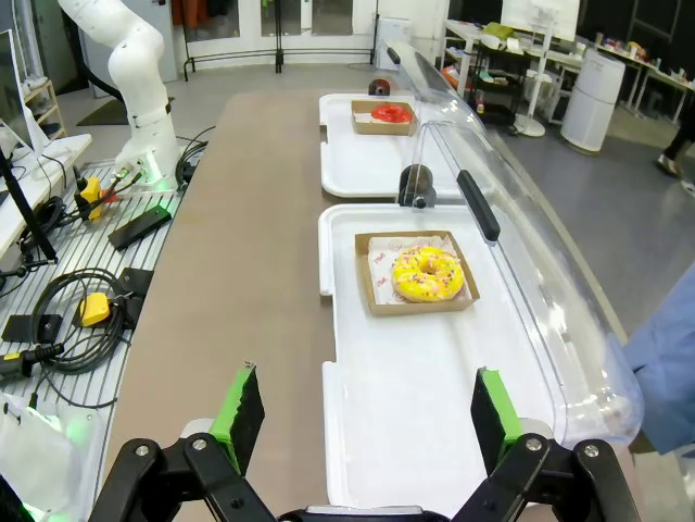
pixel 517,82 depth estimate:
2751 millimetres.
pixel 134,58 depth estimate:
673 millimetres.
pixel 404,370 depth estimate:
426 millimetres.
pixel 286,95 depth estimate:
997 millimetres.
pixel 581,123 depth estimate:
2688 millimetres.
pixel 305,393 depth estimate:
411 millimetres.
